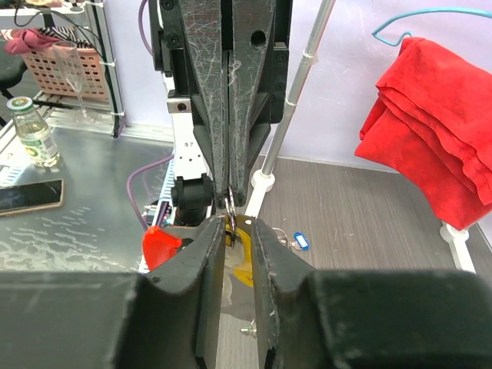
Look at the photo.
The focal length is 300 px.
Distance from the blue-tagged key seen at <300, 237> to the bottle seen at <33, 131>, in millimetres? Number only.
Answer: 648
